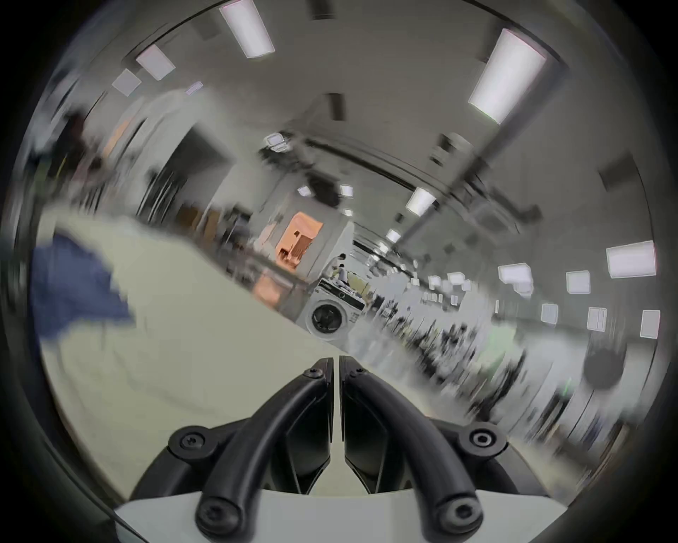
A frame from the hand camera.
The spot at pixel <316, 316> and the spot at pixel <302, 206> differ in depth, and the closer of them is the spot at pixel <316, 316>.
The depth of the spot at pixel <317, 187> is 632 cm.
From the viewpoint of this photo, the spot at pixel <208, 338> is 53 cm away.
The camera sees the spot at pixel <218, 301> at a depth of 81 cm.
The picture puts the spot at pixel <437, 382> at a depth of 405 cm.
The distance between the lens and the spot at pixel <402, 161> is 572 cm.
